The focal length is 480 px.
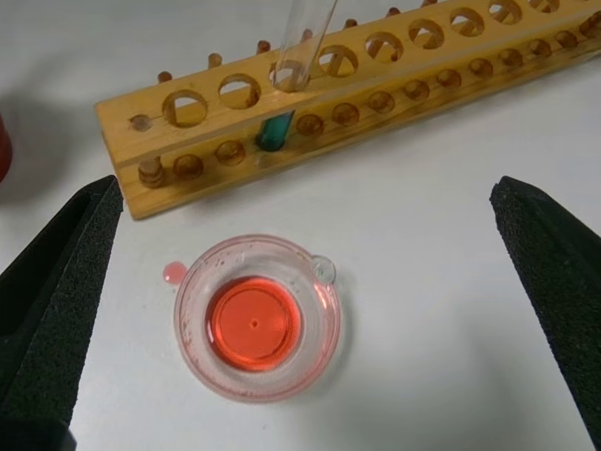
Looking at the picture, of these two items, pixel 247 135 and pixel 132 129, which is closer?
pixel 132 129

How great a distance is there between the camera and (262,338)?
0.29m

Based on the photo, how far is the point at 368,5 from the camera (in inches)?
15.44

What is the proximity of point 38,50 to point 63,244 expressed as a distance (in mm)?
308

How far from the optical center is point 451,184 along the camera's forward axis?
355 mm

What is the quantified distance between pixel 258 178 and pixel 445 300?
0.15 metres

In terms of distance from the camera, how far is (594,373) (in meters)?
0.09

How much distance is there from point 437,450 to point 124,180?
252mm

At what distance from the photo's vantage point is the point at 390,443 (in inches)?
11.31

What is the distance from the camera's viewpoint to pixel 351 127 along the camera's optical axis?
340 mm

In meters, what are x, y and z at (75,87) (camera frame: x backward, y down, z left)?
(-0.326, -0.098, 0.161)

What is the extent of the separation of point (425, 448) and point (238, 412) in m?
0.11

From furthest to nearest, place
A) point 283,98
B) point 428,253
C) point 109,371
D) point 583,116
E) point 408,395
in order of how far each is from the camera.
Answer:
point 583,116
point 428,253
point 408,395
point 109,371
point 283,98

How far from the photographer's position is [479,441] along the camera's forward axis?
0.30 meters

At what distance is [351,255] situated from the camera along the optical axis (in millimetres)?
324

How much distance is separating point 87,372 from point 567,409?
0.962 feet

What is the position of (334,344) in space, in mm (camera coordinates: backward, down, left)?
(-294, 72, -20)

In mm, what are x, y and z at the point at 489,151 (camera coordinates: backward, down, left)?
(-371, -57, -143)

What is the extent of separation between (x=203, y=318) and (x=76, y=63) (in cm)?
20.7

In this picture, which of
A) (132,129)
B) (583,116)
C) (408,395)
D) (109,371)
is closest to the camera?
(132,129)

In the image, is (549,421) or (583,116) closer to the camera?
(549,421)

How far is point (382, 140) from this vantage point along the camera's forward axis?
1.176ft

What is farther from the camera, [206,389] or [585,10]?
[585,10]
